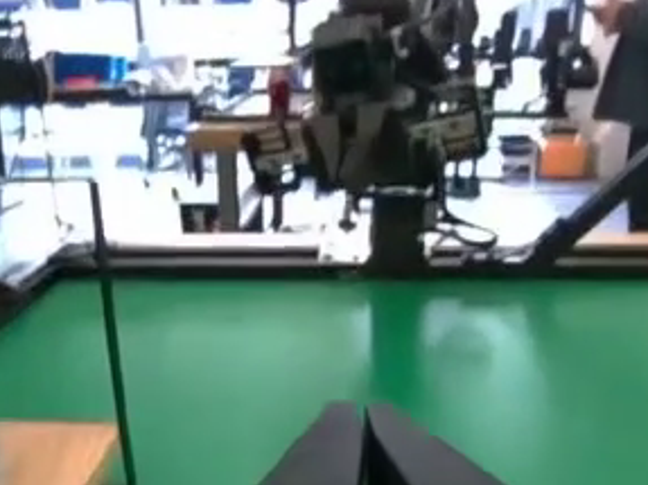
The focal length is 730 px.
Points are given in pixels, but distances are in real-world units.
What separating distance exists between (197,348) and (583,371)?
0.314 m

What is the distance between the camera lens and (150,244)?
857 millimetres

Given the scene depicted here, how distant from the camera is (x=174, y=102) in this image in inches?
145.45

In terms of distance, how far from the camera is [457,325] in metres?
0.662

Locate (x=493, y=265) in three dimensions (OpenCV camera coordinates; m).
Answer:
(0.178, 0.025, 0.784)

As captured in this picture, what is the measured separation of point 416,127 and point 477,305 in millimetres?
239

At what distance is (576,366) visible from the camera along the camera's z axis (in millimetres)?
580

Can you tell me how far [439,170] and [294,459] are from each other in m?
0.488

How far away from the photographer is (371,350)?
2.004 ft

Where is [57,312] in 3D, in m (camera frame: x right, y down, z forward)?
(-0.264, 0.069, 0.710)

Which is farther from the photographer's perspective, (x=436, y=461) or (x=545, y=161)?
(x=545, y=161)

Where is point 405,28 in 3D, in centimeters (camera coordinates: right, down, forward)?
(6.1, -16.1, 57.3)

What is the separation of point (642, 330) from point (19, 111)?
3.827 meters

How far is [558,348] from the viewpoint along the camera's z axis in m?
0.615

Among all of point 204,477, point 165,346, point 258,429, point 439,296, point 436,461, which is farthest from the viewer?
point 439,296

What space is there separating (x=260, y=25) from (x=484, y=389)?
3.653m

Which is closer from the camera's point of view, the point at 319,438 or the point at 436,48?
the point at 319,438

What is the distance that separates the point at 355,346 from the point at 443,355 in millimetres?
74

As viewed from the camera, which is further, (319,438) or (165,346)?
(165,346)

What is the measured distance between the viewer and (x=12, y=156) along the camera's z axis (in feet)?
12.888

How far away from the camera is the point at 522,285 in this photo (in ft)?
2.540

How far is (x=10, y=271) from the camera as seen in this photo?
2.364ft

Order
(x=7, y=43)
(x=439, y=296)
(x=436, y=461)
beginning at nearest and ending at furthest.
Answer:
(x=436, y=461) < (x=439, y=296) < (x=7, y=43)
